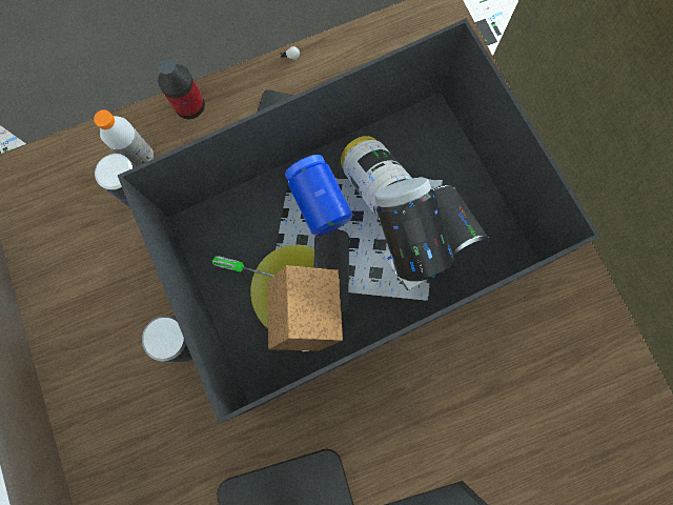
The camera's distance to the jar near column 318, row 195 comes out to 842 millimetres.
Measured from the camera, the bottle near column 123, row 138 is 925 millimetres away.
The range from the camera to the spot at pixel column 506, row 60 is 1479 millimetres.
The z-distance from the camera to the screwdriver near column 235, row 265 is 945 millimetres.
The vector from the screwdriver near column 235, row 265 to the bottle near column 123, row 138 has a length of 295 millimetres.
By my estimate, the box near column 304, row 308 is 754 millimetres from the camera.
